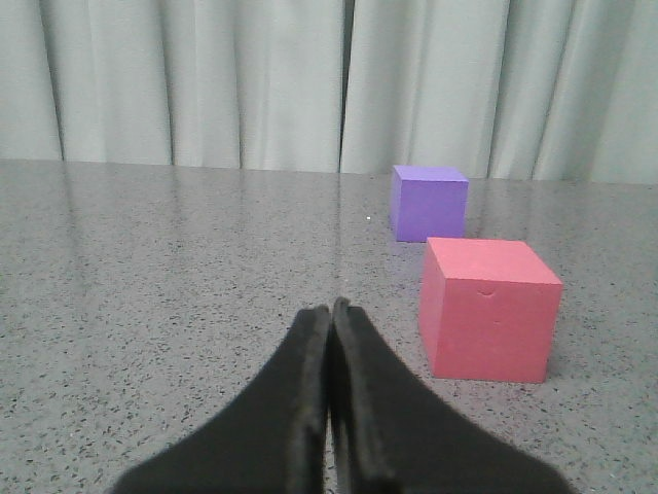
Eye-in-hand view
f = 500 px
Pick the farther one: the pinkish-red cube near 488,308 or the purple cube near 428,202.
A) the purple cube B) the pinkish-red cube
A
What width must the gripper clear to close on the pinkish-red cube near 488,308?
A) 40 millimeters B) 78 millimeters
B
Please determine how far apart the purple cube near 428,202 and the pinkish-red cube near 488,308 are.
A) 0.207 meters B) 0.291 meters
A
